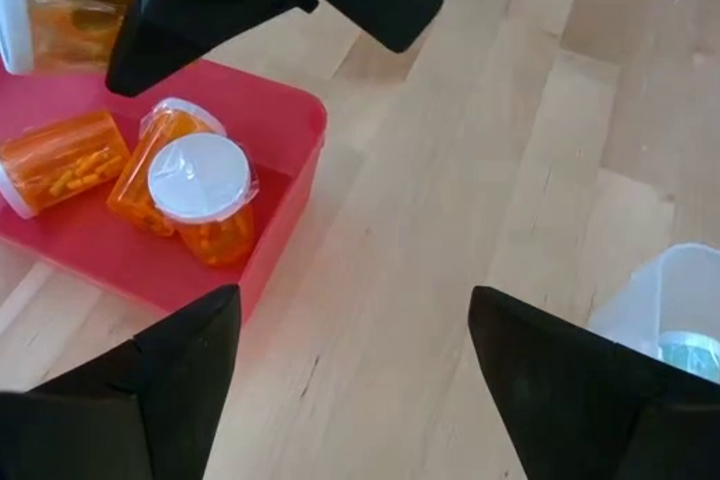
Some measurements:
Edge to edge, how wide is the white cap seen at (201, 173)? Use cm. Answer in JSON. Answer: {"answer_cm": 4.5}
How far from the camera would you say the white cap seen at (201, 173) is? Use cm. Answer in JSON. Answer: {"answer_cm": 20.1}
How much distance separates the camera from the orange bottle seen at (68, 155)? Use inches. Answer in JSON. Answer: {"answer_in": 9.6}
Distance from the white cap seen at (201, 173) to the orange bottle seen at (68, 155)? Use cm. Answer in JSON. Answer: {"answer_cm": 9.6}
